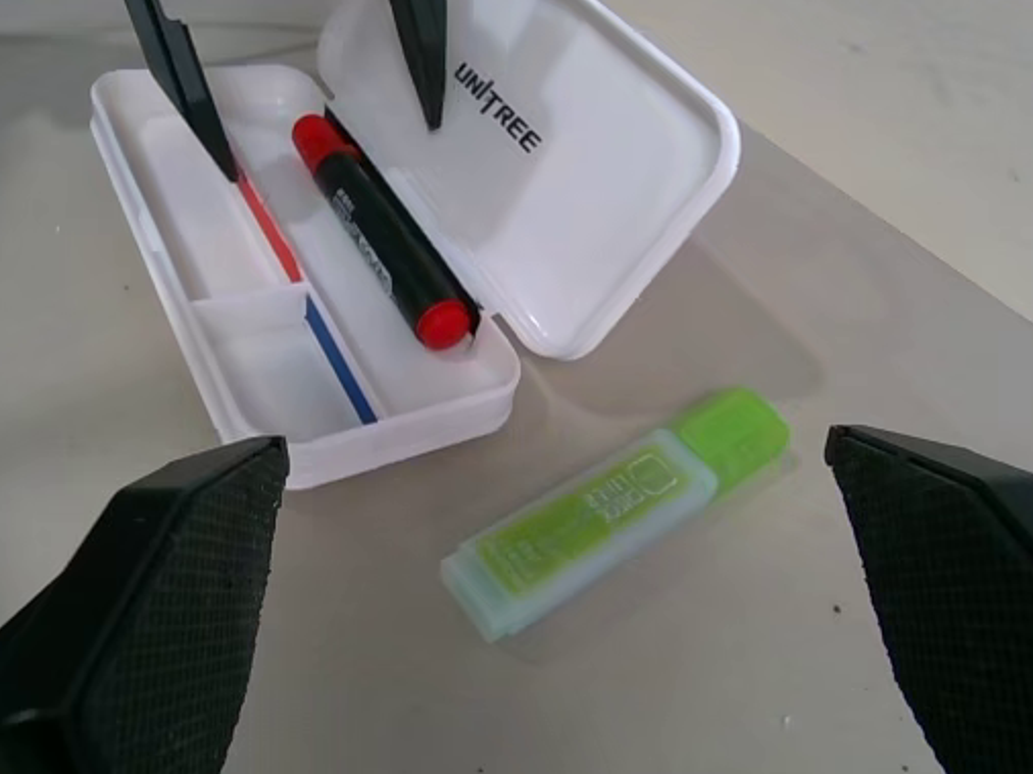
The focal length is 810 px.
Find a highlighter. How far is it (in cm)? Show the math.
Position in the image: (611, 515)
Edge pixels: (594, 470), (644, 546)
Size in the image = √((644 - 594)² + (546 - 470)²) = 91 px
Real size ≈ 2.4 cm
Depth = focal length · real size / size in the image = 810 · 2.4 / 91 = 21.4 cm
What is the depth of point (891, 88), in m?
0.458
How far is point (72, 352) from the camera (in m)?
0.243
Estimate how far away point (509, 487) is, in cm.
23.1
